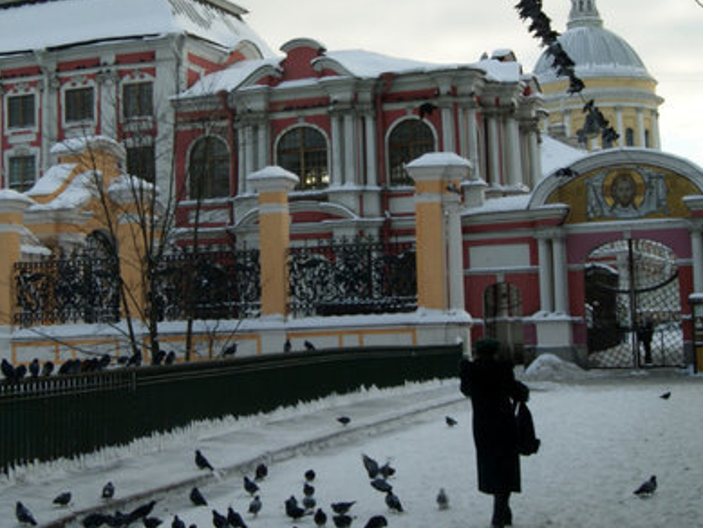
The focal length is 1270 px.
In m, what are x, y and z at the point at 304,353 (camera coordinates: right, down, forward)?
(-0.71, 1.33, 19.13)

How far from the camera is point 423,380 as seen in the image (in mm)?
23060

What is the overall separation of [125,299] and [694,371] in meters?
12.8

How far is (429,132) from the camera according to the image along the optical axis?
1605 inches

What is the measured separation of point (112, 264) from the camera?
23.9 m

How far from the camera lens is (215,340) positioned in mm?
23562

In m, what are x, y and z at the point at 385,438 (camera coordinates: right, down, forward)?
(0.41, 2.14, 15.85)

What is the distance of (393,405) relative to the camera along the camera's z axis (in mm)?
19540

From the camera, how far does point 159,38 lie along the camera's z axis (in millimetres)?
45074

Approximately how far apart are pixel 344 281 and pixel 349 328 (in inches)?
43.8

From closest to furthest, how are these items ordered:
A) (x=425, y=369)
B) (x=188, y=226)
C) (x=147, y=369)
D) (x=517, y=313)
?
1. (x=147, y=369)
2. (x=425, y=369)
3. (x=517, y=313)
4. (x=188, y=226)

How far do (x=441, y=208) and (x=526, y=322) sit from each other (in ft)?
24.5

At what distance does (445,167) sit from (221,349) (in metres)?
5.46

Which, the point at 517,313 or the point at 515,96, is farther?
the point at 515,96

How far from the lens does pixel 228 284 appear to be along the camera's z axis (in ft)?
79.3

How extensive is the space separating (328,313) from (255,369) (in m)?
7.18

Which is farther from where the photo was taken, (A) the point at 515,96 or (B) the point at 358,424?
(A) the point at 515,96

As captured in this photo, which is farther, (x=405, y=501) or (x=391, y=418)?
(x=391, y=418)

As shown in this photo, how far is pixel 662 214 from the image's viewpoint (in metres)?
30.9

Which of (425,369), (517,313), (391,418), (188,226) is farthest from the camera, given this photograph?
(188,226)

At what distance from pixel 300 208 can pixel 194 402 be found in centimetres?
2462

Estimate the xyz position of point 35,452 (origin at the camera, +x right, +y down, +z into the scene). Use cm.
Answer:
(-301, 180, 1206)

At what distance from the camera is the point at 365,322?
2368 centimetres
